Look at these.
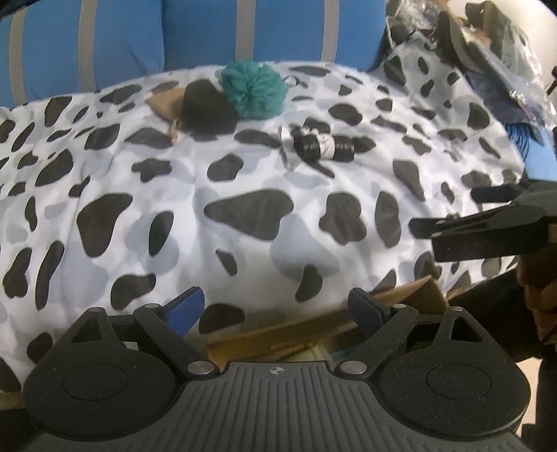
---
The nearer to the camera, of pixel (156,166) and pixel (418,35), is pixel (156,166).
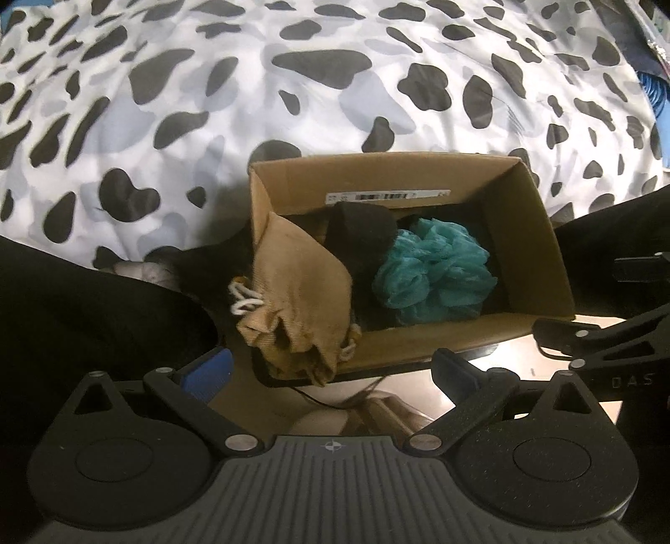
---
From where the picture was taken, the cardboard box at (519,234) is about 27 centimetres away.
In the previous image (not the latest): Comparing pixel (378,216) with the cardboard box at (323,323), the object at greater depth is pixel (378,216).
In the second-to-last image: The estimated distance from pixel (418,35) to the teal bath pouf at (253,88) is 53 centimetres.
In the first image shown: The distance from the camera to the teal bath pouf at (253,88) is 38 centimetres.
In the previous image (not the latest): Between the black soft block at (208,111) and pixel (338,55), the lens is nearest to the black soft block at (208,111).
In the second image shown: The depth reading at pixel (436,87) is 29 centimetres.
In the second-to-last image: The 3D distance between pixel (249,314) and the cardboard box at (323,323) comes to 8 centimetres.
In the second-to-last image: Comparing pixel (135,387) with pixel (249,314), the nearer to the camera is pixel (135,387).
